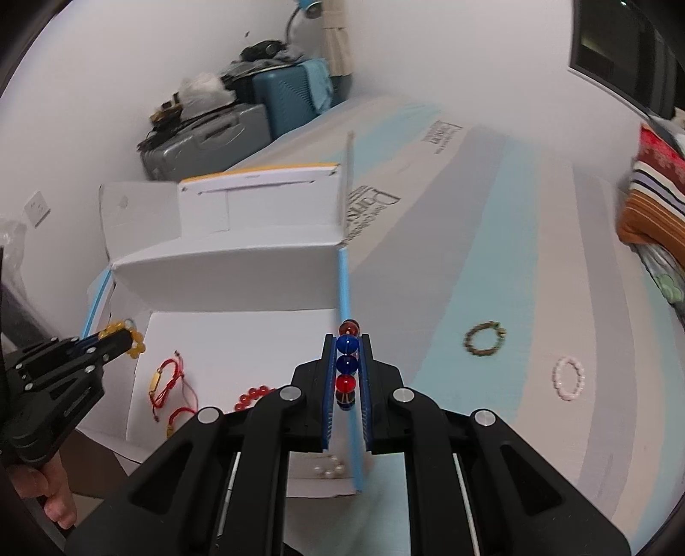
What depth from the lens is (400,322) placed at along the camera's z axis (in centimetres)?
35.0

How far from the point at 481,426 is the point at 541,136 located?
1196 mm

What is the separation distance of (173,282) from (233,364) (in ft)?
0.454

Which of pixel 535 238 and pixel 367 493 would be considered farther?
pixel 535 238

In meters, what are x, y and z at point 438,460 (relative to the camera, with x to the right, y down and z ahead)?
(0.020, 0.041, 0.047)

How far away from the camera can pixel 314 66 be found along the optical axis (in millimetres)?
839

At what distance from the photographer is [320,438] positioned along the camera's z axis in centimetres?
6.2

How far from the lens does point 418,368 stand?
0.305 m

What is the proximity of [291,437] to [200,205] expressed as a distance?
0.531 meters

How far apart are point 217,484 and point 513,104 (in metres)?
1.231

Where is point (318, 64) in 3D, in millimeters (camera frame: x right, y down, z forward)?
(-132, -923, 851)

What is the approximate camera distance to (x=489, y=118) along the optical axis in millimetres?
838

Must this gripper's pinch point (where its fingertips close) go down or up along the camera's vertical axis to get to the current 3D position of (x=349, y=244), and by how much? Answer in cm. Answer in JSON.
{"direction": "up", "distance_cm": 9.5}

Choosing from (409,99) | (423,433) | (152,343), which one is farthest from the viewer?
(409,99)

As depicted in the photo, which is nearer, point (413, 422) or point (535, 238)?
point (413, 422)

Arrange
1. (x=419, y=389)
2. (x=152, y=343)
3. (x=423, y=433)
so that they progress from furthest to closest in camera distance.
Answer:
1. (x=152, y=343)
2. (x=419, y=389)
3. (x=423, y=433)

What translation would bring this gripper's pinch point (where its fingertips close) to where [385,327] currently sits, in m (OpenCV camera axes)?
(0.047, 0.028, 0.217)

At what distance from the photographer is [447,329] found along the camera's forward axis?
341mm

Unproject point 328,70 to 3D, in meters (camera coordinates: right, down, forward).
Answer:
(-0.094, -0.921, 0.896)

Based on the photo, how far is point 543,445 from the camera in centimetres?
21.6

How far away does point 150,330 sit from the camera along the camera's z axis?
33.4cm

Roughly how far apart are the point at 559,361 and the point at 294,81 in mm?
1170

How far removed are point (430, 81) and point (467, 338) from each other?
3.557 ft

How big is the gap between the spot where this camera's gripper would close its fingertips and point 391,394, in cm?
5.6

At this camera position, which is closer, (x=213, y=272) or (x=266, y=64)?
(x=213, y=272)

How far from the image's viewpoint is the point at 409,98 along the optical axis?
38.18 inches

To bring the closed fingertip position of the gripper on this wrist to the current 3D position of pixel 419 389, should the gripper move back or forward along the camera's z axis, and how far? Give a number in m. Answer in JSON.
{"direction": "forward", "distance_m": 0.158}
